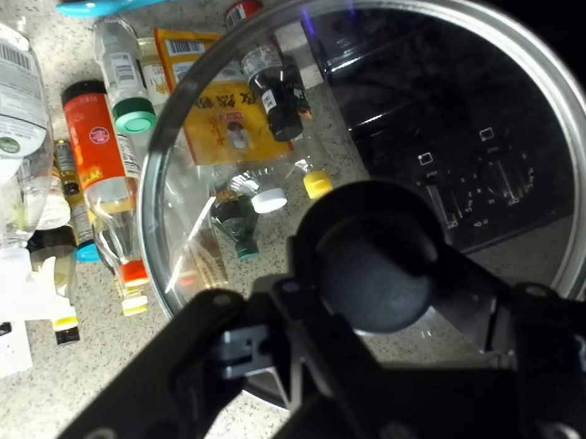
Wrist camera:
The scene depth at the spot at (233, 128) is 51cm.
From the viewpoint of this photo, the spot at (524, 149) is 51cm away.
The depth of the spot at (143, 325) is 81cm.
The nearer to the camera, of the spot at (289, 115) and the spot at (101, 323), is the spot at (289, 115).
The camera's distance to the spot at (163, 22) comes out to 50cm.
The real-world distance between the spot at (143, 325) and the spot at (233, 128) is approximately 46cm.
